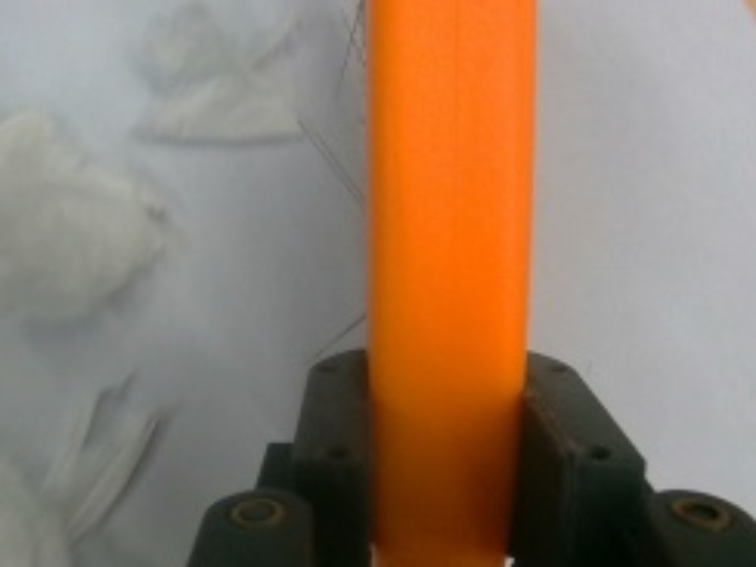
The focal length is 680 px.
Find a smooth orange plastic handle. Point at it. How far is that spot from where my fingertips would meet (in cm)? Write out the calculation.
Where the fingertips would meet: pixel (430, 407), depth ≈ 11.2 cm
Smooth orange plastic handle: pixel (447, 41), depth ≈ 8.1 cm
Ahead = object depth - fingertip depth = 8.1 - 11.2 = -3.1 cm
Right of the fingertips ≈ 0.0 cm
Down from the fingertips ≈ -4.6 cm
Straight-line distance = √(ahead² + right² + down²) = √((-3.1)² + 0.0² + (-4.6)²) = 5.5 cm
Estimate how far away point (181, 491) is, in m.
0.165
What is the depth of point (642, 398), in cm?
18.5
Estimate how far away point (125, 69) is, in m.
0.163
